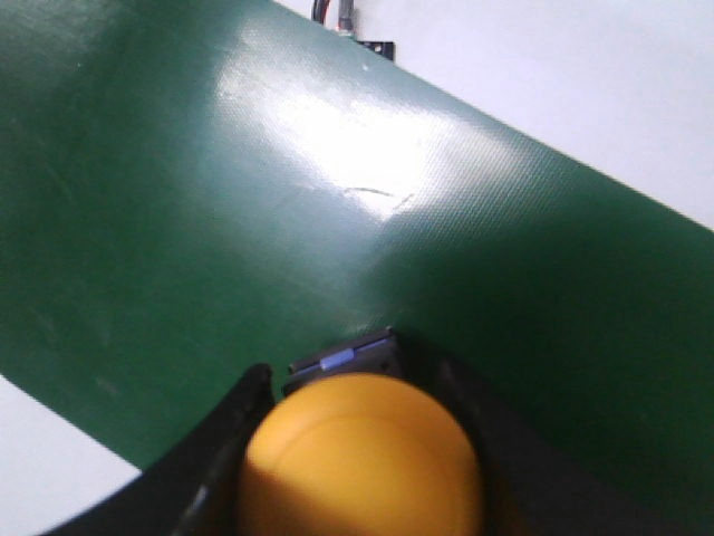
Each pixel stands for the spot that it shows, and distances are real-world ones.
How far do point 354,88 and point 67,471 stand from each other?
0.220m

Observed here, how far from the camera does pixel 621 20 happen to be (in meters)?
0.216

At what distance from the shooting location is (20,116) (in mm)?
178

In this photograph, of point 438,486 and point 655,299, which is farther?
point 655,299

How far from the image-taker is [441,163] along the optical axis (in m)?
0.158

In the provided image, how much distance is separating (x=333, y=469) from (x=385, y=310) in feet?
0.280

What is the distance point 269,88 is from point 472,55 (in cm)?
9.9

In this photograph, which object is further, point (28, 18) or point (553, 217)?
point (28, 18)

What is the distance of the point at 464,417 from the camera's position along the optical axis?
9.1 cm

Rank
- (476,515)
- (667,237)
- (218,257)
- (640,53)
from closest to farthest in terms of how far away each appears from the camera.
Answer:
(476,515) → (667,237) → (218,257) → (640,53)

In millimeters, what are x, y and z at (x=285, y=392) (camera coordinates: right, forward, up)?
(-14, 111, -28)

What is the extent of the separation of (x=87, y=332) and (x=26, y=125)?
6.9 cm

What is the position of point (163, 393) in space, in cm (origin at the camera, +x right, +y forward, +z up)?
(-5.9, 17.2, -4.3)

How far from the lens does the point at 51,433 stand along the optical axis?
0.257m

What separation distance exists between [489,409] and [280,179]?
9.9cm

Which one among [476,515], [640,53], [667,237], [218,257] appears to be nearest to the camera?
[476,515]

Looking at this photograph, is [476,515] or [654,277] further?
[654,277]

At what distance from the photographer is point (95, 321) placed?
175mm

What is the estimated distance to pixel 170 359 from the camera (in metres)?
0.172

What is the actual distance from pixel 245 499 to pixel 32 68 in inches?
6.39

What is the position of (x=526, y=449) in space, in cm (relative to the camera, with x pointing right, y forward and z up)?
(2.5, 8.0, -2.8)

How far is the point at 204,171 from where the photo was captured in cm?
16.9

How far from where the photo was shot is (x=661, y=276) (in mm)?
149
